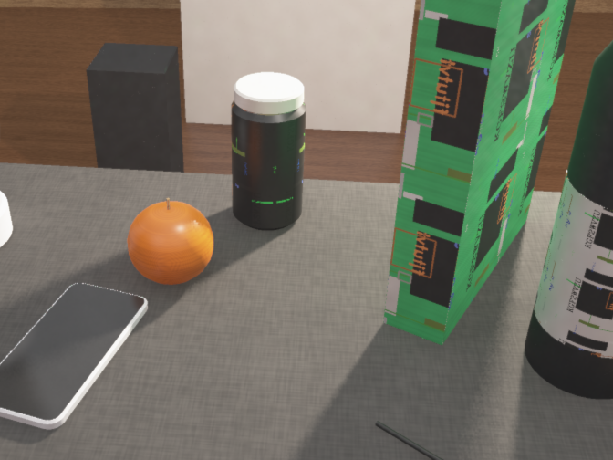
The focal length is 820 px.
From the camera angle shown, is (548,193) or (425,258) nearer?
(425,258)

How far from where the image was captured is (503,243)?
2.386ft

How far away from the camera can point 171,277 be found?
66.1 centimetres

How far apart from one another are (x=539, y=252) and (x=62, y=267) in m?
0.427

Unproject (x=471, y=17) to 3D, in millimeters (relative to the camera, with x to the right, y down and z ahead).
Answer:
(101, -130, 503)

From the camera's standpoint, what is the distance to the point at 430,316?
0.631 metres

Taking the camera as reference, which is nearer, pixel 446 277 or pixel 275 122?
pixel 446 277

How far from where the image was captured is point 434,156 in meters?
0.562

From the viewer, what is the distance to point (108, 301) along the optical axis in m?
0.655

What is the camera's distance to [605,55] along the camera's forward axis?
0.505 meters

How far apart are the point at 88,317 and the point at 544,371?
0.350 m

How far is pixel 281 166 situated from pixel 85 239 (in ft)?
0.629

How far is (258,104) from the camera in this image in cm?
69.1

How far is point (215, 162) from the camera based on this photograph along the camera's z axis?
8.907 ft

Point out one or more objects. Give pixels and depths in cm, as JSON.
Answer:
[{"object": "phone", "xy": [60, 356], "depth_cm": 59.9}, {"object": "jar", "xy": [267, 150], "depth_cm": 71.1}]

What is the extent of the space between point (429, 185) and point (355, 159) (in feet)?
7.244

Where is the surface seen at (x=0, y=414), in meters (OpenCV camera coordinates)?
(-0.210, 0.127, 0.555)

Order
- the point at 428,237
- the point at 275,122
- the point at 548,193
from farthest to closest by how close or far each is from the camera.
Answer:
the point at 548,193, the point at 275,122, the point at 428,237
